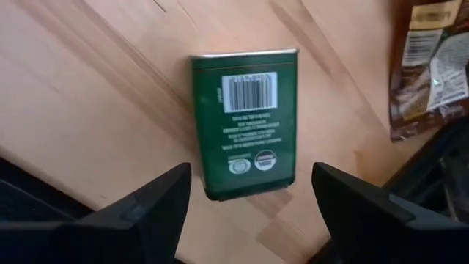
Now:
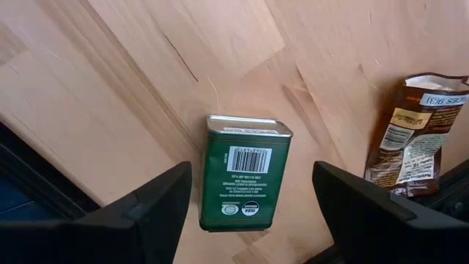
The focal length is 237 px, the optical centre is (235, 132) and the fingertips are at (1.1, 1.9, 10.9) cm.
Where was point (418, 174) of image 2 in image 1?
[450, 95]
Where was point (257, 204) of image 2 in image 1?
[273, 154]
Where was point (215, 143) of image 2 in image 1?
[202, 76]
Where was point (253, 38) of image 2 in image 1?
out of view
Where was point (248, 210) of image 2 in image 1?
[263, 163]
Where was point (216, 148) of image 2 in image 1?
[205, 83]
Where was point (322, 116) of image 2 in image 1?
[327, 38]
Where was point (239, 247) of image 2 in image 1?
[261, 223]
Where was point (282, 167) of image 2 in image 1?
[294, 96]
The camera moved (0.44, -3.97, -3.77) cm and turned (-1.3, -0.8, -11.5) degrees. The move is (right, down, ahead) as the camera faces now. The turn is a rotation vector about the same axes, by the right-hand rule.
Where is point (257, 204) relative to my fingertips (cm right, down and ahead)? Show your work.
Same point in image 1: (273, 154)
Lens distortion: small
Without the rotation = (273, 154) rotated by (1.3, 0.8, 11.5) degrees = (272, 156)
Parallax in y = 156 - 204 = -48 px
Pixels from centre = 156 - 132 = 24 px
Depth = (focal length * move down - pixels from centre * move ahead) / parallax = (237 * (-3.97) - 24 * (-3.77)) / (-48) = (-940.89 - (-90.48)) / (-48) = -850.41 / (-48) = 17.7 cm
Right of the camera = (x - centre x) * depth / focal length = (257 - 235) * 17.7 / 237 = 1.6 cm
Down from the camera = (y - centre y) * depth / focal length = (204 - 132) * 17.7 / 237 = 5.4 cm
Offset = (right, down, depth) - fingertips = (1.6, 5.4, 17.7) - (1.1, 1.9, 10.9) = (0.5, 3.5, 6.8) cm
Between the fingers? no
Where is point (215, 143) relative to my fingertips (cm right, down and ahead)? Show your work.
Same point in image 1: (202, 76)
Lens distortion: small
Without the rotation = (202, 76) rotated by (1.3, 0.8, 11.5) degrees = (218, 65)
Parallax in y = 65 - 143 = -78 px
Pixels from centre = 65 - 132 = -67 px
Depth = (focal length * move down - pixels from centre * move ahead) / parallax = (237 * (-3.97) - (-67) * (-3.77)) / (-78) = (-940.89 - 252.59) / (-78) = -1193.48 / (-78) = 15.3 cm
Right of the camera = (x - centre x) * depth / focal length = (215 - 235) * 15.3 / 237 = -1.3 cm
Down from the camera = (y - centre y) * depth / focal length = (143 - 132) * 15.3 / 237 = 0.7 cm
Offset = (right, down, depth) - fingertips = (-1.3, 0.7, 15.3) - (1.1, 1.9, 10.9) = (-2.4, -1.2, 4.4) cm
Between the fingers? no
